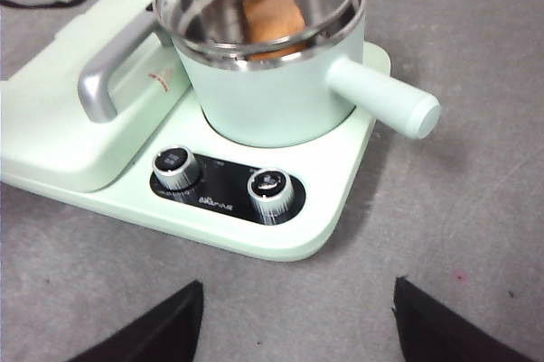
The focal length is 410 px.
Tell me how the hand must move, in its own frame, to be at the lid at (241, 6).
left by 47 mm / up by 96 mm / forward by 276 mm

